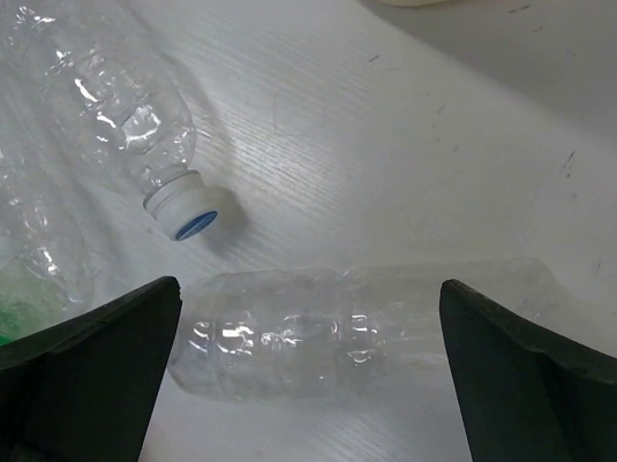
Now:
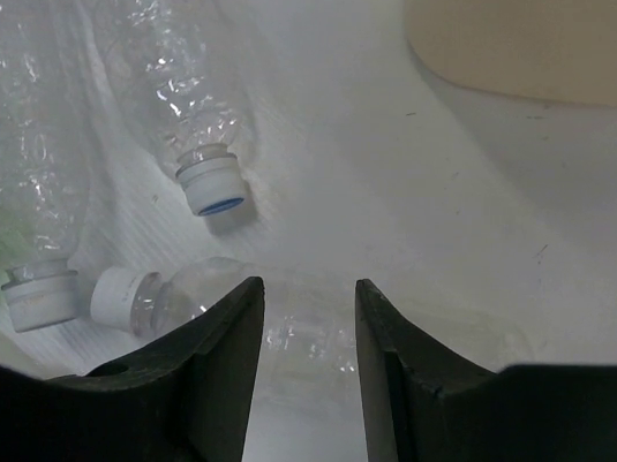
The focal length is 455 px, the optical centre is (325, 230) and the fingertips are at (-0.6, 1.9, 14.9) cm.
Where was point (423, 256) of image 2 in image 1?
[427, 210]
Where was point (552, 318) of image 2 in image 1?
[597, 236]
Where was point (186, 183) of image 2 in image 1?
[154, 213]
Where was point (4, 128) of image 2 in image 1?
out of view
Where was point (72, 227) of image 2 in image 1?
[83, 281]
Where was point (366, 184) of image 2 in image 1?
[346, 152]
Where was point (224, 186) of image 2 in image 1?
[188, 205]
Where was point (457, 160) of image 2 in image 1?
[440, 91]
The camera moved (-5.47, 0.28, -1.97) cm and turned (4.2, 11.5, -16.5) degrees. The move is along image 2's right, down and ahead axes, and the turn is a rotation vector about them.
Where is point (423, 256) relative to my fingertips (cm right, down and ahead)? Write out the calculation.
Match in image 1: (427, 210)
Lens distortion: small
Without the rotation = (427, 210) rotated by (-4.2, -11.5, 16.5) degrees = (332, 259)
Disparity in x = 332 - 423 = -91 px
Pixels from centre = 332 - 325 = 7 px
Depth = (focal length * move right - pixels from centre * move ahead) / disparity = (455 * (-5.47) - 7 * (-1.97)) / (-91) = (-2488.85 - (-13.79)) / (-91) = -2475.06 / (-91) = 27.2 cm
Right of the camera = (x - centre x) * depth / focal length = (423 - 325) * 27.2 / 455 = 5.9 cm
Down from the camera = (y - centre y) * depth / focal length = (256 - 230) * 27.2 / 455 = 1.6 cm
Offset = (right, down, depth) - fingertips = (5.9, 1.6, 27.2) - (-0.6, 1.9, 14.9) = (6.5, -0.3, 12.3) cm
Would the fingertips close on that exact spot? no
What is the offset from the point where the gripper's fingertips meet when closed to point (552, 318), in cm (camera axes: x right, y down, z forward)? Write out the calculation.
Match in image 1: (597, 236)
Lens distortion: small
Without the rotation = (597, 236) rotated by (-4.2, -11.5, 16.5) degrees = (472, 326)
Disparity in x = 472 - 552 = -80 px
Pixels from centre = 472 - 325 = 147 px
Depth = (focal length * move right - pixels from centre * move ahead) / disparity = (455 * (-5.47) - 147 * (-1.97)) / (-80) = (-2488.85 - (-289.59)) / (-80) = -2199.26 / (-80) = 27.5 cm
Right of the camera: about 13.9 cm
Down from the camera: about 5.4 cm
Offset = (right, down, depth) - fingertips = (13.9, 5.4, 27.5) - (-0.6, 1.9, 14.9) = (14.5, 3.5, 12.6) cm
Would the fingertips close on that exact spot? no
